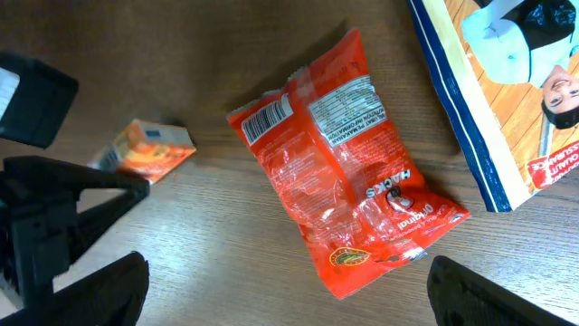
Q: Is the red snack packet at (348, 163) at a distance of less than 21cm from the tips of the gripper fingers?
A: Yes.
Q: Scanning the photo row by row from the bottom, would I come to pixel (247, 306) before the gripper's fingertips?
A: Yes.
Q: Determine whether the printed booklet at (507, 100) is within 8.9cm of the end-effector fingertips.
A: No.
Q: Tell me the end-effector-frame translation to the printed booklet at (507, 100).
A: Right: 11.0cm, then up: 3.9cm, then forward: 7.5cm.
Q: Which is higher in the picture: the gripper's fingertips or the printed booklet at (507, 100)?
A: The printed booklet at (507, 100).
